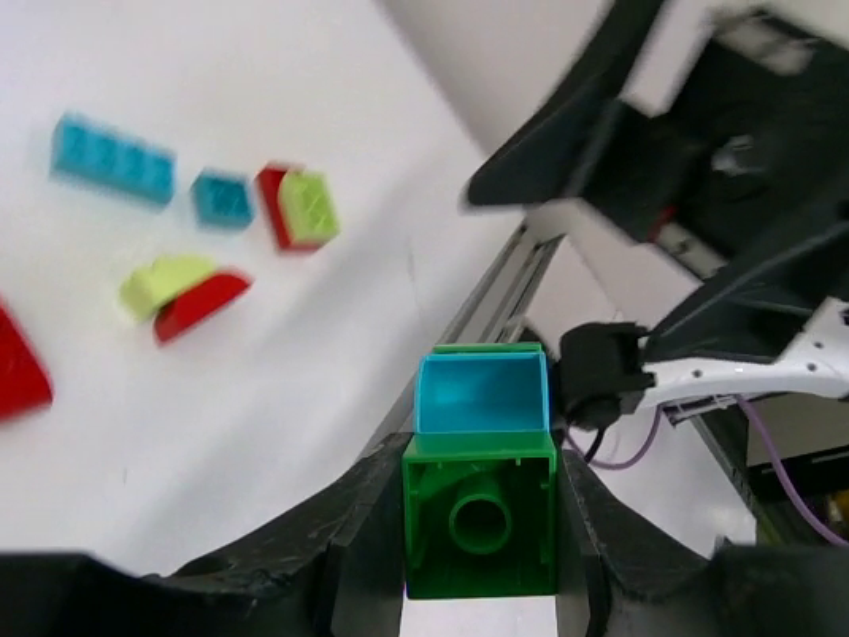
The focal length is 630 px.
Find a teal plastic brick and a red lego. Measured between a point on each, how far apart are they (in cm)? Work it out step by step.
Teal plastic brick: at (103, 158), depth ≈ 37.1 cm
Red lego: at (199, 302), depth ≈ 38.0 cm
Difference across the image ≈ 10.1 cm
Depth difference = 38.0 - 37.1 = 0.9 cm
Straight-line distance = √(difference across the image² + depth difference²) = √(10.1² + 0.9²) = 10.1 cm
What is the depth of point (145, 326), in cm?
38.1
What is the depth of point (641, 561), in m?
0.08
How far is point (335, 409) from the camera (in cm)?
47.2
